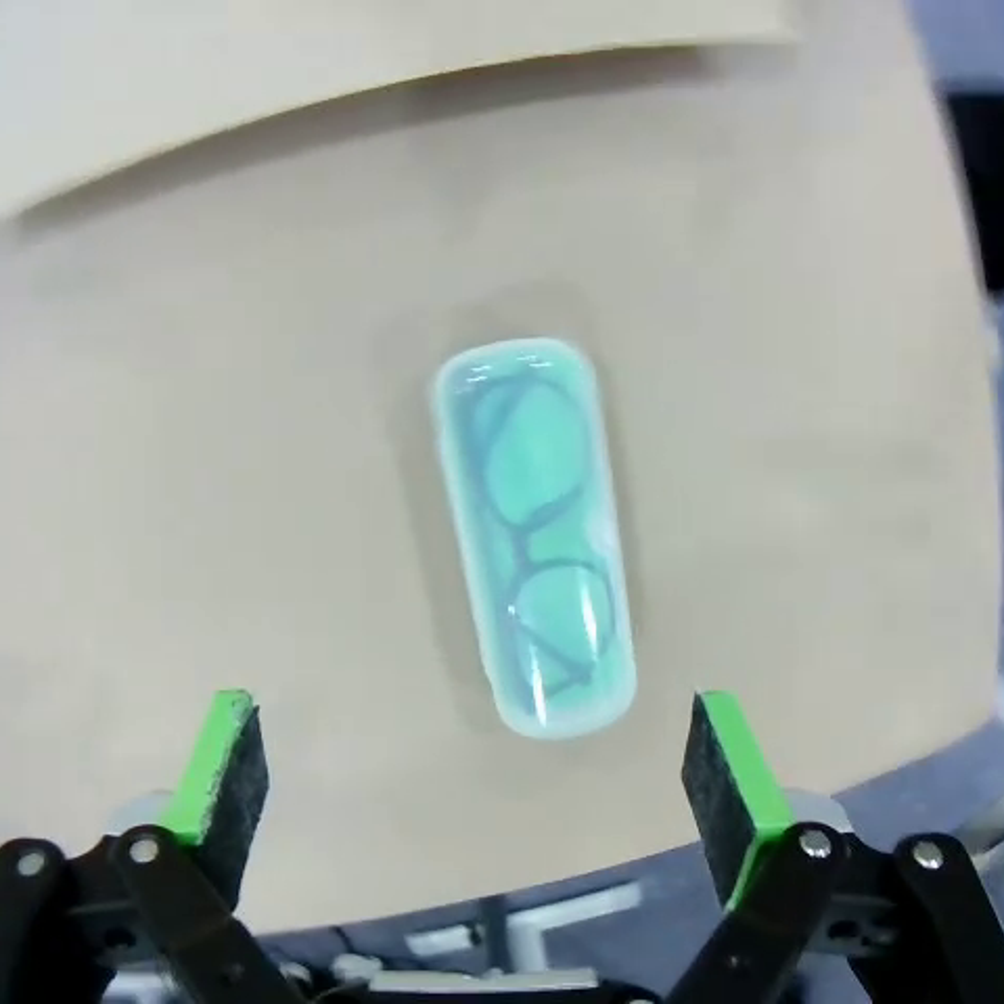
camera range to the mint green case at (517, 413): 27.7 cm
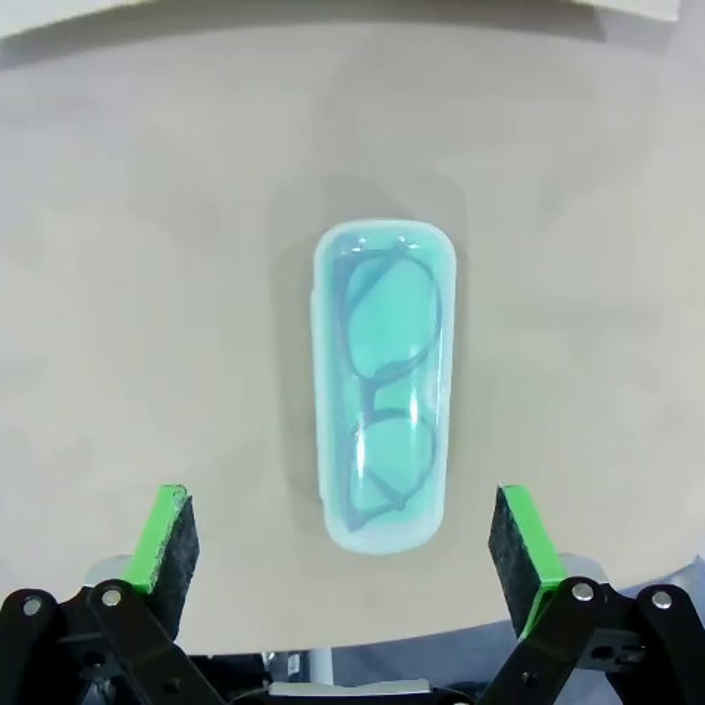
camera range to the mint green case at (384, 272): 21.9 cm
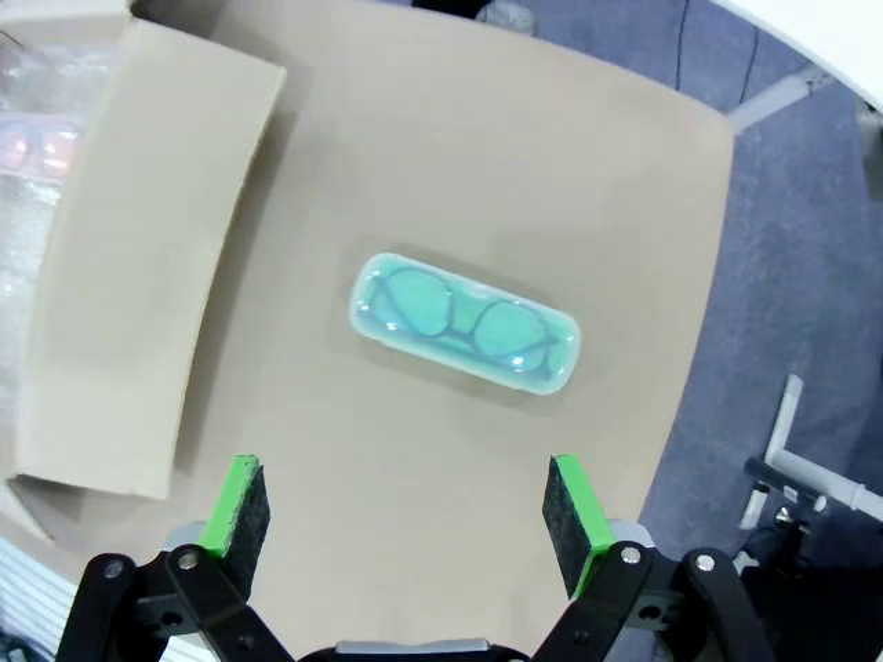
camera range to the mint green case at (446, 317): 33.8 cm
